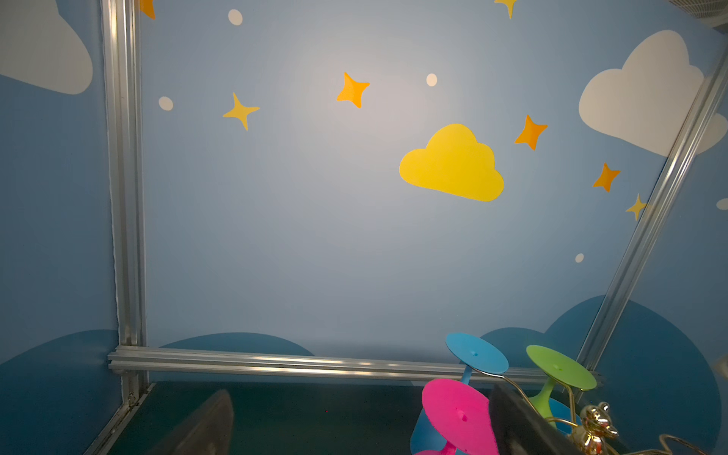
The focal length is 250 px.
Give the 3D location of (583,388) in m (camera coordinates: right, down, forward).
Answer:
(0.259, 0.144, 0.293)

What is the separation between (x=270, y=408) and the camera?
0.520m

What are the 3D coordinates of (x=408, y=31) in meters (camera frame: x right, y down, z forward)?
(0.089, -0.367, 0.454)

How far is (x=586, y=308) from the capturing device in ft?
2.413

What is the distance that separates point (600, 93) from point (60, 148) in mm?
974

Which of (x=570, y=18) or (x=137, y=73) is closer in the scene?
(x=137, y=73)

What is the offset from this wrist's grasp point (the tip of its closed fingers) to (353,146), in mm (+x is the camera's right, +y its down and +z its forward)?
(-10, -241, 398)

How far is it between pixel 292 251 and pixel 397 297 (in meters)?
0.262

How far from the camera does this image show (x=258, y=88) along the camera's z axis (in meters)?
0.434

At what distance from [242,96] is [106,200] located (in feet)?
0.911

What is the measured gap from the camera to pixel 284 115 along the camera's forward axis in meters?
0.454

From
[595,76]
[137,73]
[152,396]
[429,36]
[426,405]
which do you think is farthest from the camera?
[595,76]

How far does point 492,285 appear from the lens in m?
0.651

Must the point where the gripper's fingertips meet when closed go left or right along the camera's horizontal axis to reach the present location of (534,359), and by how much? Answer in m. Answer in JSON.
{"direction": "right", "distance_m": 0.224}

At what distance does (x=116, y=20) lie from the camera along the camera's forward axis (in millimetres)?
374

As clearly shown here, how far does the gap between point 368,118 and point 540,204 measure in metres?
0.453

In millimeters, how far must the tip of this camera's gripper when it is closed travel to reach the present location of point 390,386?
613

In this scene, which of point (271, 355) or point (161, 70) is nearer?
point (161, 70)

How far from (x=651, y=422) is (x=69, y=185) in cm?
128.0

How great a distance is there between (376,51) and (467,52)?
177 millimetres

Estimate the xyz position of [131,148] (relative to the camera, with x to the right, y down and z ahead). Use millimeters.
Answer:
(-375, -162, 422)

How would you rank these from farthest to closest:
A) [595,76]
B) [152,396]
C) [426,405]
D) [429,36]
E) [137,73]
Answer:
[595,76], [152,396], [429,36], [137,73], [426,405]

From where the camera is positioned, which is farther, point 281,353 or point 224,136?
point 281,353

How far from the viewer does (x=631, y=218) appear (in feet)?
2.198

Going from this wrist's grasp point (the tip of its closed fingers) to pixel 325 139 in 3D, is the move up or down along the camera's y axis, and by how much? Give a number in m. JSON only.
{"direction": "up", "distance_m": 0.249}

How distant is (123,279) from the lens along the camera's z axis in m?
0.474

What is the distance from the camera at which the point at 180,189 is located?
1.498 ft
